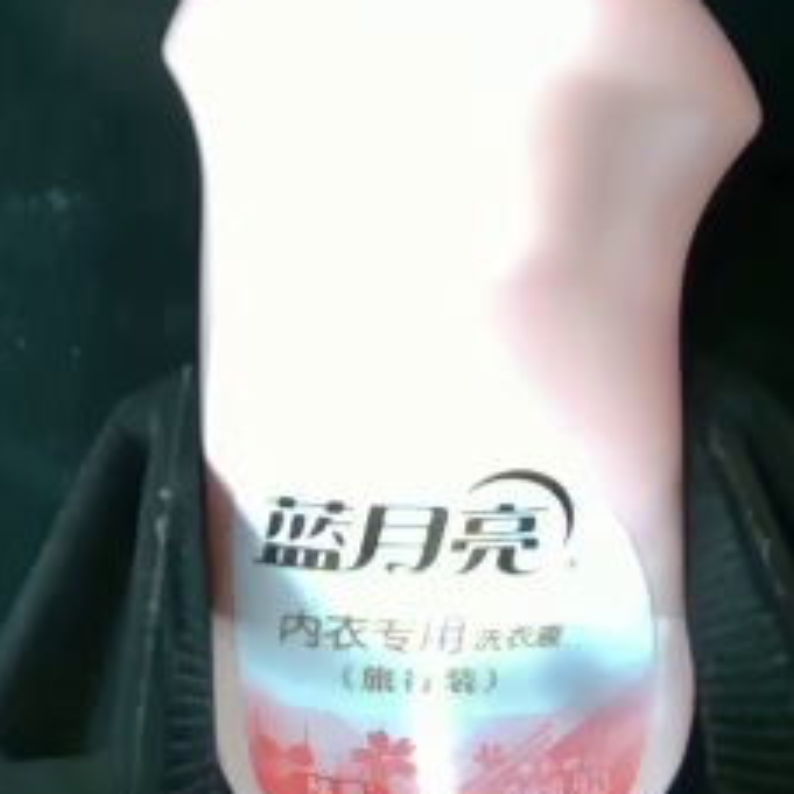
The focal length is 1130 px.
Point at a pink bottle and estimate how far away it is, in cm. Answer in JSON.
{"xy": [466, 85], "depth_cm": 8.6}
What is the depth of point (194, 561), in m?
0.101
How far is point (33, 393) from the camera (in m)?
0.127
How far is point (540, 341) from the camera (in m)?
0.093
